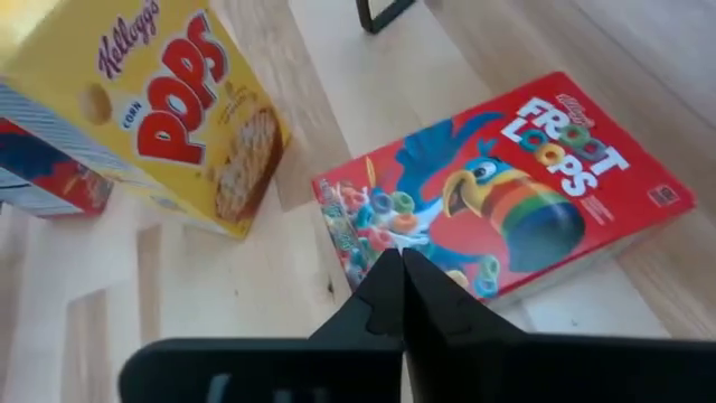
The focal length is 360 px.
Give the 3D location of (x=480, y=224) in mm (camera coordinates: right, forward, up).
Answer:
(42, 127, -7)

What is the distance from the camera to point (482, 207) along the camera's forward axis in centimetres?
13.0

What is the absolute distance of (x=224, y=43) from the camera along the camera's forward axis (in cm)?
15.6

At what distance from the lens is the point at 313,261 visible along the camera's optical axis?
18.1 cm

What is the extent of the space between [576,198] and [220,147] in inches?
5.78

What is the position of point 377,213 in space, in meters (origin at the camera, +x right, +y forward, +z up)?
(0.006, 0.137, -0.004)

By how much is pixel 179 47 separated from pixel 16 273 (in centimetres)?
19.0

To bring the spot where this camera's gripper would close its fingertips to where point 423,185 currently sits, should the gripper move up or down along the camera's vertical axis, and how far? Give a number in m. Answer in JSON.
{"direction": "up", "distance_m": 0.025}

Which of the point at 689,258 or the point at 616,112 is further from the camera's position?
the point at 616,112

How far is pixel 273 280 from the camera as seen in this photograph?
0.181 metres

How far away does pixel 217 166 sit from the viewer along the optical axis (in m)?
0.165

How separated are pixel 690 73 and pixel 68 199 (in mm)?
342

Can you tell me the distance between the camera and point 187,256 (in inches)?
7.76

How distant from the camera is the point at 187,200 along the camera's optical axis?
0.154 m

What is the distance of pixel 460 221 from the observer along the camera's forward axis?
0.425 feet

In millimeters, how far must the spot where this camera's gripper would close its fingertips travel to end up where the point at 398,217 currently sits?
28

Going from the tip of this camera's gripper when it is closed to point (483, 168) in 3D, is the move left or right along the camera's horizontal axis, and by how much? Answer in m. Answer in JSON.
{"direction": "right", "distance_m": 0.036}

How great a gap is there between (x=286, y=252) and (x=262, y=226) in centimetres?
2.2

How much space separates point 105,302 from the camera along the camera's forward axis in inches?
7.66

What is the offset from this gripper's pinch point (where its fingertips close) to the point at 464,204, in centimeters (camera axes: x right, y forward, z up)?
(2.7, 2.3, 1.8)

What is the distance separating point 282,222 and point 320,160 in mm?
41

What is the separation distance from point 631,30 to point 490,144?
141 millimetres

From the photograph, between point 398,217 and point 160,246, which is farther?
point 160,246

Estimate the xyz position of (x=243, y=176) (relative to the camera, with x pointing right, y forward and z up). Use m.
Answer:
(-0.060, 0.184, 0.014)

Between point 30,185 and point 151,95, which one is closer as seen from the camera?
point 151,95
